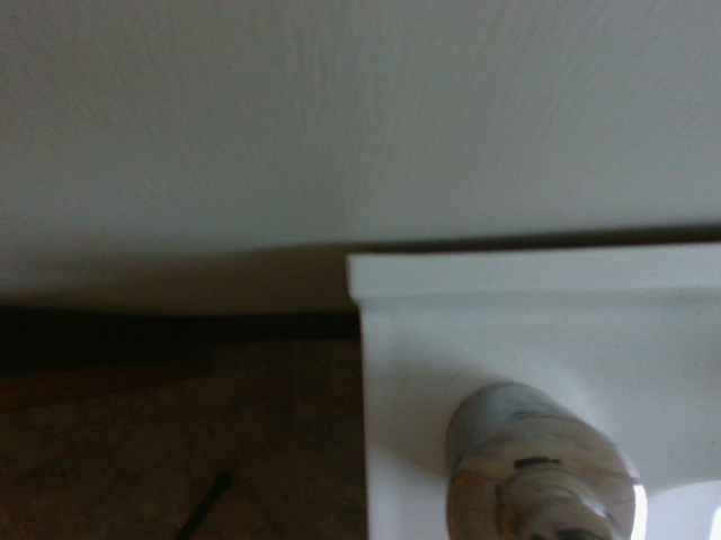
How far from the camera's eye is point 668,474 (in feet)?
1.125

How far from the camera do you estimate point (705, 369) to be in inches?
13.31

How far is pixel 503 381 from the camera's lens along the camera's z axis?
0.345 m

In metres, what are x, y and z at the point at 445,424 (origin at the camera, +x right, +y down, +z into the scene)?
(0.043, 0.078, 0.347)

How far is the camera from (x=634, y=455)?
342 mm

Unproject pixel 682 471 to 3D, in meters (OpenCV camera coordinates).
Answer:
(0.160, 0.100, 0.343)

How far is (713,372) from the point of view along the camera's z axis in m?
0.338

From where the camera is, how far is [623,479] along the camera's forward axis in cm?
21.6

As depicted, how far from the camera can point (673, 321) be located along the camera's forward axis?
0.338 meters

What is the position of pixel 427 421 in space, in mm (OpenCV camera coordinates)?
(34, 76, 348)

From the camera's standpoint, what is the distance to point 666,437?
34.1 centimetres

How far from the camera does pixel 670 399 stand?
340mm
